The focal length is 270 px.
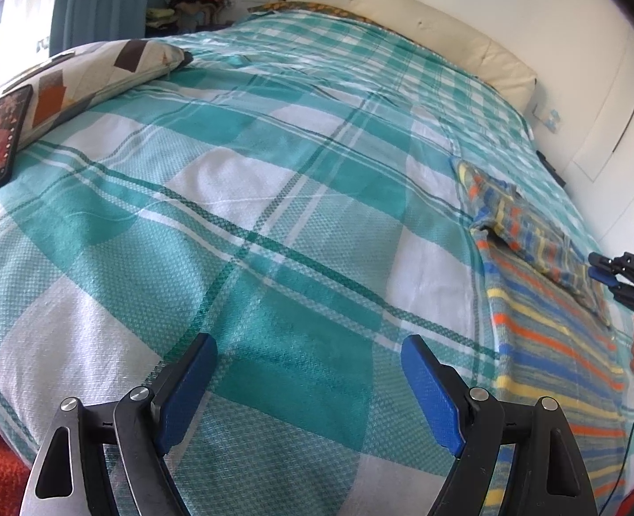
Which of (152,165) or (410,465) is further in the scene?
(152,165)

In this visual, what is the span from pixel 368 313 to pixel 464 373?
75 mm

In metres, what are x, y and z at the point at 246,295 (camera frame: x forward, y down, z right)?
(0.131, 0.018, -0.035)

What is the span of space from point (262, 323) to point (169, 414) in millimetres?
67

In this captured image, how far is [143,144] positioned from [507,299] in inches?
13.54

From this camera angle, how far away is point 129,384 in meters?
0.077

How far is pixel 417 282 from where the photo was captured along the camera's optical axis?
17.5cm

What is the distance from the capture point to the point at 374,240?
0.187m

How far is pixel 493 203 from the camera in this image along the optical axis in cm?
31.3

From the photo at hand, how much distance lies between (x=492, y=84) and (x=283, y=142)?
5.451 feet

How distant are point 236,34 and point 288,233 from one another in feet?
3.979

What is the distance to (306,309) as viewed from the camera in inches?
5.40

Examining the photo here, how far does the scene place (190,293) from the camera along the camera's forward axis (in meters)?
0.120

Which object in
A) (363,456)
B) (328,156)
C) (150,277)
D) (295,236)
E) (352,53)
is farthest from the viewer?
(352,53)

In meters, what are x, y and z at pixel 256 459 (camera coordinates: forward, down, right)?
(0.078, 0.073, -0.022)

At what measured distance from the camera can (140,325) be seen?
9.7cm

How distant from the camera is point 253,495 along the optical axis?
0.068m

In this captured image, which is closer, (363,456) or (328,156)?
(363,456)

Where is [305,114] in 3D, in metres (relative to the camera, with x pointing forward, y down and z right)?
(0.303, -0.176, -0.013)

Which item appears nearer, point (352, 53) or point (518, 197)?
point (518, 197)

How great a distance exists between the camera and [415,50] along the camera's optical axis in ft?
3.493

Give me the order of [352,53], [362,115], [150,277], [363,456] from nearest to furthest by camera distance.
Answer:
[363,456] < [150,277] < [362,115] < [352,53]

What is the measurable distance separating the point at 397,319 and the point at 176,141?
22.7 cm
